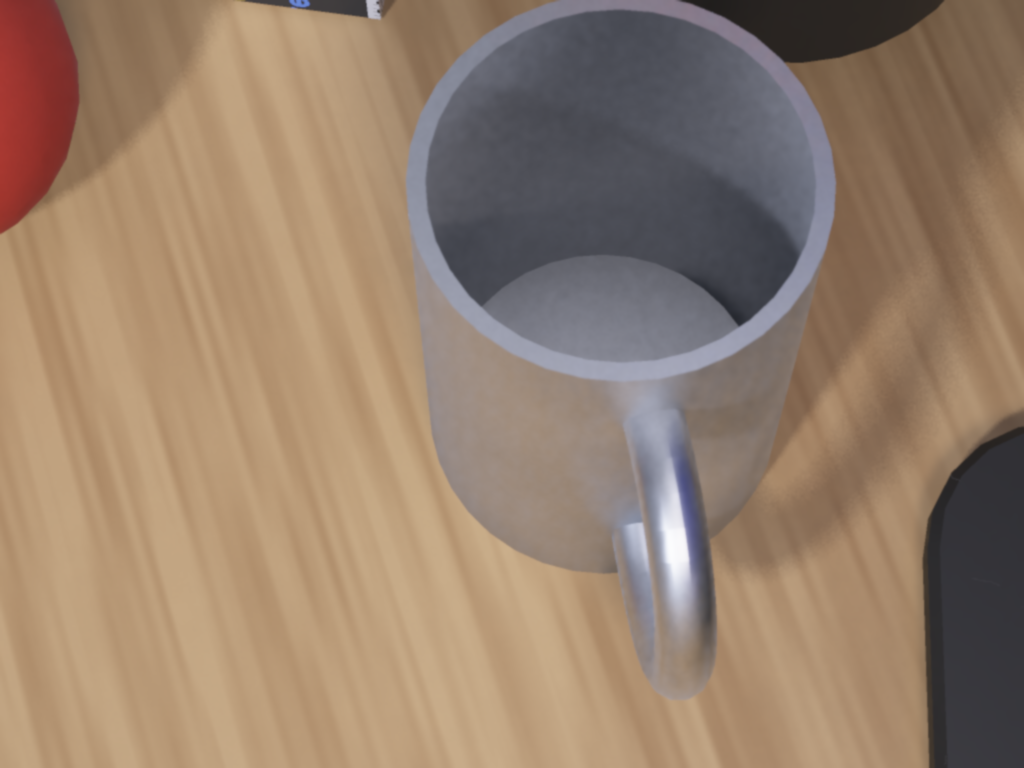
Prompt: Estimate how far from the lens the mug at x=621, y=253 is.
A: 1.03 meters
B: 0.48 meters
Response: B

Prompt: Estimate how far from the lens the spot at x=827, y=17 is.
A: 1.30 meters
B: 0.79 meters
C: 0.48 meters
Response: C

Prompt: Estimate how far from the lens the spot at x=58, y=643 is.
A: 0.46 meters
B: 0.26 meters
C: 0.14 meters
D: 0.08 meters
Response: A

